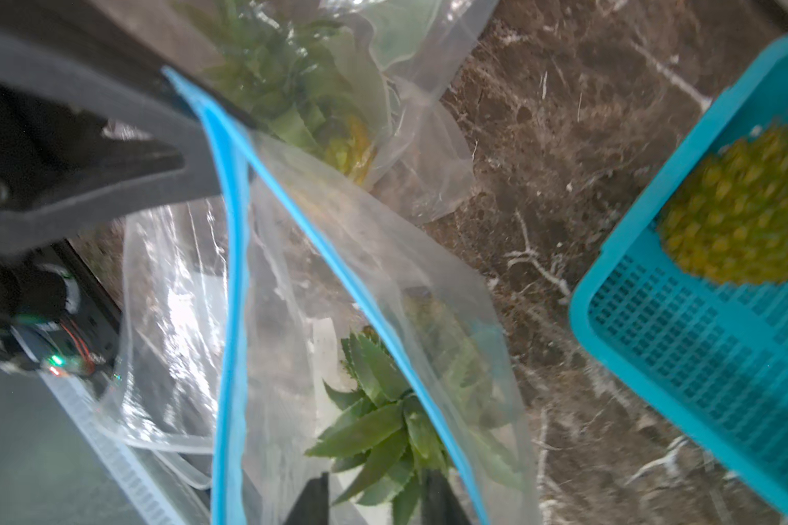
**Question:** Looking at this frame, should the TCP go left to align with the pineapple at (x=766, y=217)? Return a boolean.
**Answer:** false

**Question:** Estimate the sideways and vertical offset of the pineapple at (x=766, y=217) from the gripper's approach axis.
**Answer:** right 27.0cm and up 2.8cm

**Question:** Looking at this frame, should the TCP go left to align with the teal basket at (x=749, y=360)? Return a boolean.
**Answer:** false

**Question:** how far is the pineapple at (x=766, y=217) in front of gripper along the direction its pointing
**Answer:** 17.8cm

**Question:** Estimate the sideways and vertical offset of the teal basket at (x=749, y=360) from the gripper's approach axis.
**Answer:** right 36.6cm and down 11.5cm

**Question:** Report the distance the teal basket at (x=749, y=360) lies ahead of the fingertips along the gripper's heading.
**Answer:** 21.8cm

